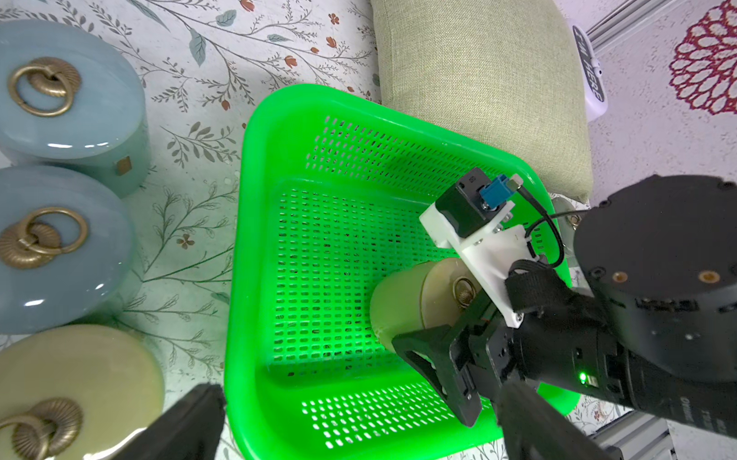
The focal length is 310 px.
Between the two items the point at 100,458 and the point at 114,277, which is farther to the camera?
the point at 114,277

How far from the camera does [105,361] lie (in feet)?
0.505

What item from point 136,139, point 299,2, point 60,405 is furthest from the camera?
point 299,2

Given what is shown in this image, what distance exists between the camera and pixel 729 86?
55.3 cm

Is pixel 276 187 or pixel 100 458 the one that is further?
pixel 276 187

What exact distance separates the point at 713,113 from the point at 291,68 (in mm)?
769

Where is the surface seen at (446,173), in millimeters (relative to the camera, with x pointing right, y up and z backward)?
(88, 60, -345)

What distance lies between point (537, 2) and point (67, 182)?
0.513m

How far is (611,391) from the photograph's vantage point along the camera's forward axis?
15.8 cm

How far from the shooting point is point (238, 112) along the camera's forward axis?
1.012 ft

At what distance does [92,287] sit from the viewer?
0.511 feet

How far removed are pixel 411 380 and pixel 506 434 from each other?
0.769 feet

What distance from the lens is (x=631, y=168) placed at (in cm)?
67.6

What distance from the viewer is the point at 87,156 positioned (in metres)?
0.173

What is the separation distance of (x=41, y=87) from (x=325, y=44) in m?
0.299

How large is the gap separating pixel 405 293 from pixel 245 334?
0.453 ft

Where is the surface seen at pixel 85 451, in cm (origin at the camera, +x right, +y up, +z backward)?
(-12.7, -9.3, -13.9)

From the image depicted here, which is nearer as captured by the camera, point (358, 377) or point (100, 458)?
point (100, 458)

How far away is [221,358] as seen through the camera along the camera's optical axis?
25.2 cm

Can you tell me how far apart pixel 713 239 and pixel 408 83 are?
0.292 m

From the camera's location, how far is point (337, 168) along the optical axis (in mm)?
319

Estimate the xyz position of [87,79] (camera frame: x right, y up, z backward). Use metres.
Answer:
(-0.158, 0.080, -0.172)

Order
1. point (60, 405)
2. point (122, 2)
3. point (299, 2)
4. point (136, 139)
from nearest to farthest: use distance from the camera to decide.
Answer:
point (60, 405), point (136, 139), point (122, 2), point (299, 2)
